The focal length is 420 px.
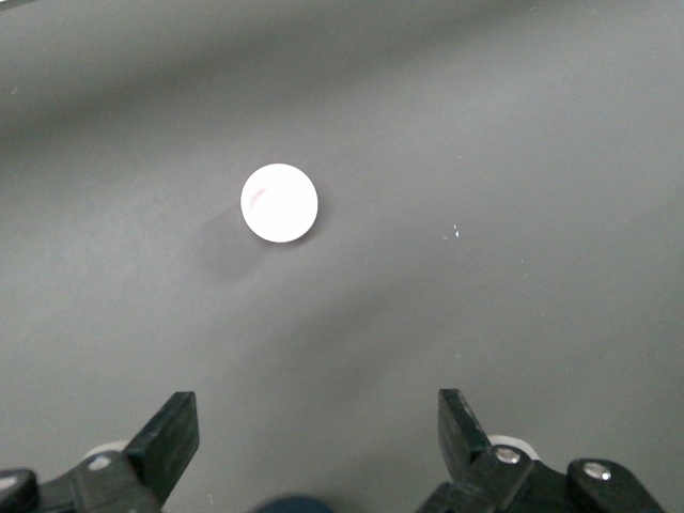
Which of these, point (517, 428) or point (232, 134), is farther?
point (517, 428)

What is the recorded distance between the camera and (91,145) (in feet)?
1.437

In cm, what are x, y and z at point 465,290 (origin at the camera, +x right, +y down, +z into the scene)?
(16.4, 4.0, 56.7)

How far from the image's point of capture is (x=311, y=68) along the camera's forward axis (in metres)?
0.499

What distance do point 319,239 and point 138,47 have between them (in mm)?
290

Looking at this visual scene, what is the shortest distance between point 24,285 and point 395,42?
0.512 meters

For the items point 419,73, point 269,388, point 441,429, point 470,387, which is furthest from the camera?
point 470,387

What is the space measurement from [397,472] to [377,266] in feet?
0.909

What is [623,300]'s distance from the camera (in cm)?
64.6

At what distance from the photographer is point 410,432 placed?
55.2 cm

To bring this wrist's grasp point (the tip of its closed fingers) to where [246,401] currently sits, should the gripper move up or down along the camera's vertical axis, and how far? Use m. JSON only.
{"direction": "down", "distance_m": 0.105}

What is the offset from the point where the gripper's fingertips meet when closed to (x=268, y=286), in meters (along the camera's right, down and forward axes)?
(-0.081, -0.031, 0.331)

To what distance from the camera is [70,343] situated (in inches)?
17.29

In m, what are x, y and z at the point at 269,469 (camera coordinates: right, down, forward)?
(-0.092, 0.255, 0.502)

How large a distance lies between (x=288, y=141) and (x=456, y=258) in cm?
26.9

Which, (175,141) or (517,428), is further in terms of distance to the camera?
(517,428)

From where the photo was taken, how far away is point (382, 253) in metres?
0.533

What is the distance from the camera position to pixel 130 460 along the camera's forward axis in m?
0.112

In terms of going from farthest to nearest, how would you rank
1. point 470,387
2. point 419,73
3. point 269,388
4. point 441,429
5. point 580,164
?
point 580,164, point 470,387, point 419,73, point 269,388, point 441,429

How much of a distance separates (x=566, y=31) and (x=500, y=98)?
0.510ft

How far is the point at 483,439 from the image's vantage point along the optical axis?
116 millimetres

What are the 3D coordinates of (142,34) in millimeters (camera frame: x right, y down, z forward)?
(-221, -247, 448)

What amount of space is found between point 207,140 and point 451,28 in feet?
1.159

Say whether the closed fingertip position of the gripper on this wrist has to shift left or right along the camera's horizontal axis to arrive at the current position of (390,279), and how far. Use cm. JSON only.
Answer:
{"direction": "right", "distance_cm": 6.9}

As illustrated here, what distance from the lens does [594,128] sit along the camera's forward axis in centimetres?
61.9

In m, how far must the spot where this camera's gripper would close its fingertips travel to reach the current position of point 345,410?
0.384

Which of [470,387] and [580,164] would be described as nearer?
[470,387]
